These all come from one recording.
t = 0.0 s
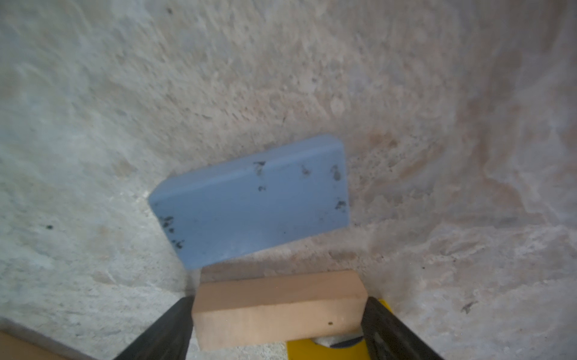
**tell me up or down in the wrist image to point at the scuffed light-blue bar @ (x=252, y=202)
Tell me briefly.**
Go up to aim at the scuffed light-blue bar @ (x=252, y=202).

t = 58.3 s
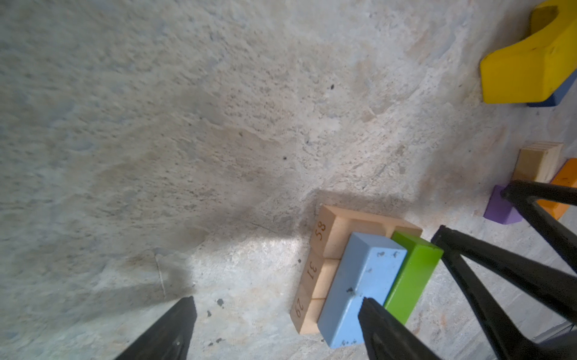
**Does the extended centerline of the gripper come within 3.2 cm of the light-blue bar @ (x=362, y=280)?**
no

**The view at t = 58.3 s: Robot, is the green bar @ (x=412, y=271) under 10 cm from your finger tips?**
yes

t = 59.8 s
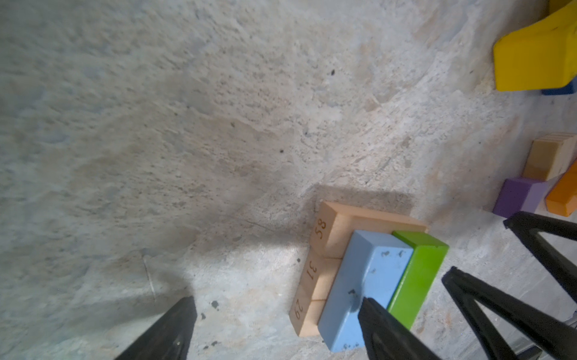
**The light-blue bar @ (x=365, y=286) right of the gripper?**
yes

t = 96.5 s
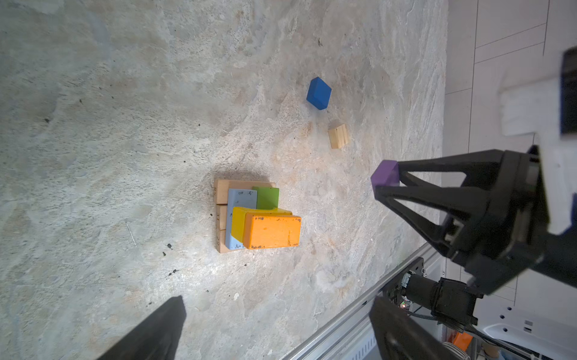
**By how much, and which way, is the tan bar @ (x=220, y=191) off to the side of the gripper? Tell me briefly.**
Roughly 5.9 cm to the left for the tan bar @ (x=220, y=191).

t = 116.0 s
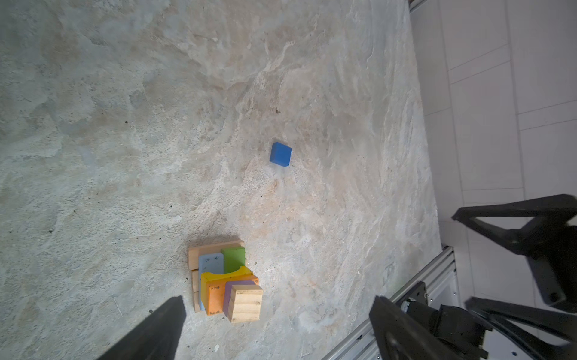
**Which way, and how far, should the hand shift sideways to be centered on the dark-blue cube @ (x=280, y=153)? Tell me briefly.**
Best guess: 0.8 cm to the right.

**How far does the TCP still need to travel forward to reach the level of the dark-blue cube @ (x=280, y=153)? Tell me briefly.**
Close to 25.8 cm.

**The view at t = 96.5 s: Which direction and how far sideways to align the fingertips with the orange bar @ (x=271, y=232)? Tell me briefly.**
Around 0.4 cm to the left.

